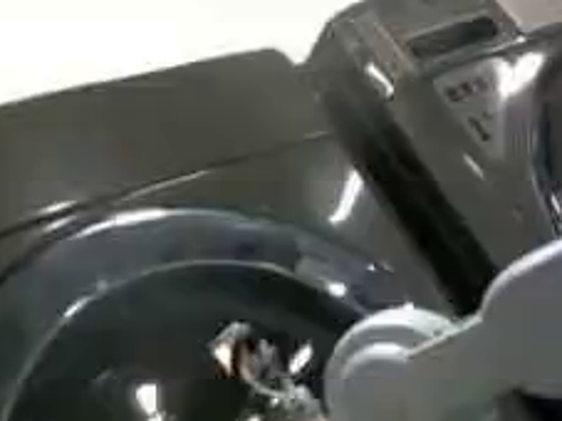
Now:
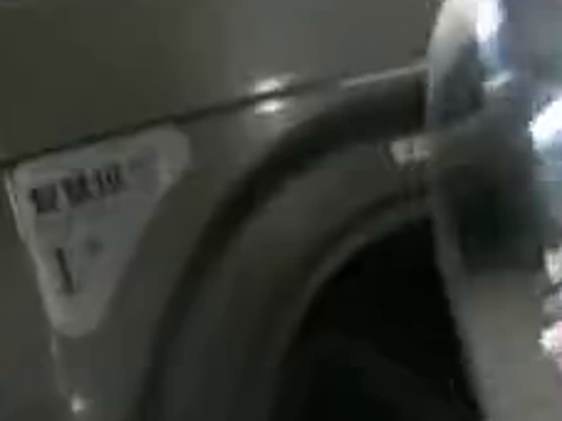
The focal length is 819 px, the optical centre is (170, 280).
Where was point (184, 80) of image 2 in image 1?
out of view
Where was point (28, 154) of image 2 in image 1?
out of view
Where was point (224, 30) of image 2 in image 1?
out of view
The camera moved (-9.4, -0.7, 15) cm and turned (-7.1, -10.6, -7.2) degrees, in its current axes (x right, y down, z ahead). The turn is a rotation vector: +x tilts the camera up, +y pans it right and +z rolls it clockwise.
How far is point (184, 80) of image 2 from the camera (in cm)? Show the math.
In image 1: out of view, so can't triangulate
Depth by eye ≈ 57.7 cm
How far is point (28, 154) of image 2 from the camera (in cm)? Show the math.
In image 1: out of view, so can't triangulate
Depth by eye ≈ 53.8 cm
